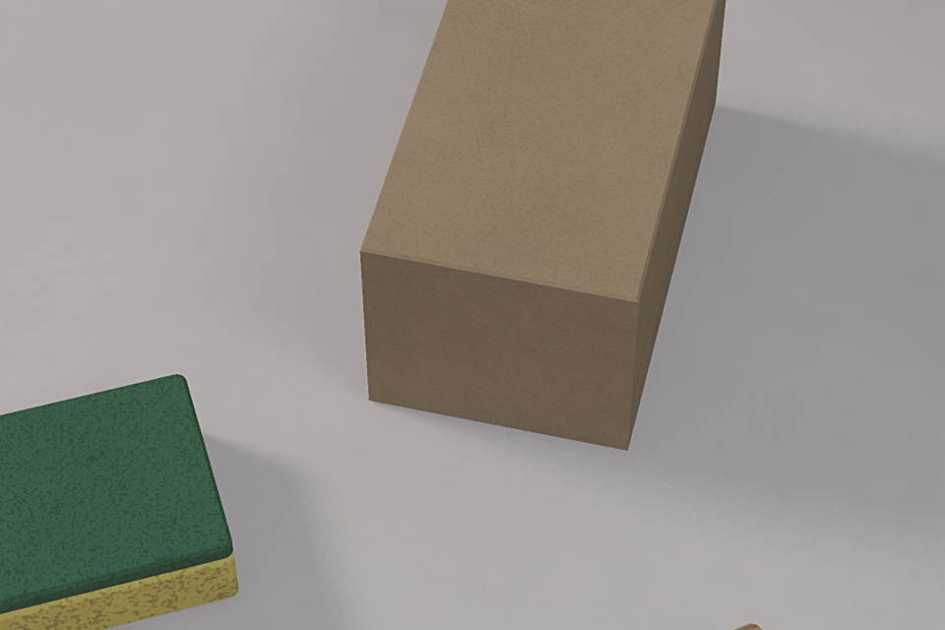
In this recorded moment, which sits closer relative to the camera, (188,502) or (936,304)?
(188,502)

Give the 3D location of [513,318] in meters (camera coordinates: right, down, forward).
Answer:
(0.011, 0.001, 0.698)

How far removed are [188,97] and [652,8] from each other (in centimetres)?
15.8

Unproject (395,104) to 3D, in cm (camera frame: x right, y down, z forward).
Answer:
(-2.4, -6.5, 81.5)

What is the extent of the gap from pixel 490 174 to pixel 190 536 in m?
0.126

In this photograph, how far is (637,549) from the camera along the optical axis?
713 mm

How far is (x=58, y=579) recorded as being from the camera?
677 mm

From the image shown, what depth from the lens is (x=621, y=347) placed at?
0.697 m

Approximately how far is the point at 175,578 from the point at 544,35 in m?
0.184

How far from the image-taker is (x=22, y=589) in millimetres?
675

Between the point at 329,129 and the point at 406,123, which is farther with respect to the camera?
the point at 329,129

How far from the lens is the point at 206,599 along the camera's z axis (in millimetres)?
699

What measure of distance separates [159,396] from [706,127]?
0.193m

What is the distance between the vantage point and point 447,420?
0.740m

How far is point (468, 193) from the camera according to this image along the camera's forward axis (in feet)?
2.306

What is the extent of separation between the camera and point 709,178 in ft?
2.611
